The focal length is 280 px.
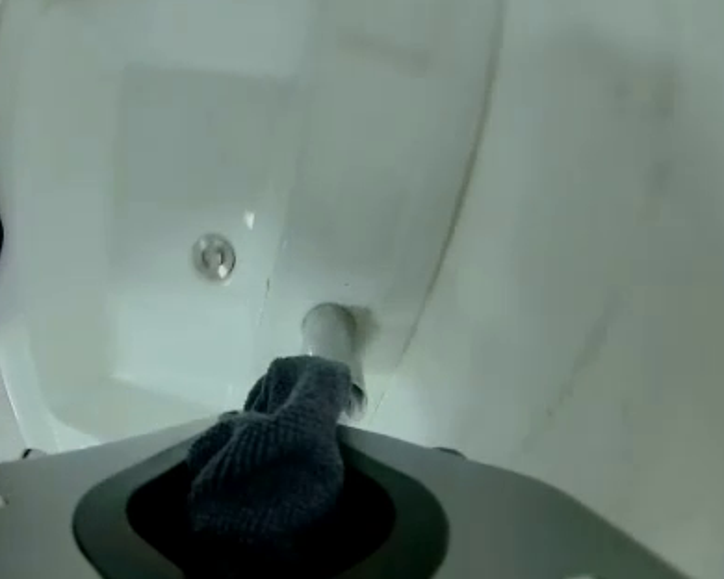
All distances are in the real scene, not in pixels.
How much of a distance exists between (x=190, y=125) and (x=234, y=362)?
248 mm

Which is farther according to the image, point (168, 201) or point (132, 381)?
point (132, 381)

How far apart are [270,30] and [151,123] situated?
14.0cm

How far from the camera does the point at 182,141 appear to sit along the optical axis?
199 mm

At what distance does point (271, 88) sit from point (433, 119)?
0.131m

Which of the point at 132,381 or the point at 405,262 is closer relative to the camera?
the point at 405,262

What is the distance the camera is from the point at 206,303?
25.6cm

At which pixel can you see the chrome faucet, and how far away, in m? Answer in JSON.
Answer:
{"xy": [329, 334], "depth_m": 0.224}

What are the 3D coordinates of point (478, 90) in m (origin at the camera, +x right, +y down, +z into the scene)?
(0.087, -0.132, 0.172)

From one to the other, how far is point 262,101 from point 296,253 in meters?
0.135

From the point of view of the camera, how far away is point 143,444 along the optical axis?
61 millimetres

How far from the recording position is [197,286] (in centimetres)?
24.9

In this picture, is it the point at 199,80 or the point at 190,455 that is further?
the point at 199,80

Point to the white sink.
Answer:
[112,90]

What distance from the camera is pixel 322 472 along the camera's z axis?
0.225 ft

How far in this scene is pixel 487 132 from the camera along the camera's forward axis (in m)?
0.164

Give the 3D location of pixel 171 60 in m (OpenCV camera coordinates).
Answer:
(-0.156, -0.214, 0.169)

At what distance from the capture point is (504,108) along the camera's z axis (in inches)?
5.86

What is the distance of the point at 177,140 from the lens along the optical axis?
0.197 m
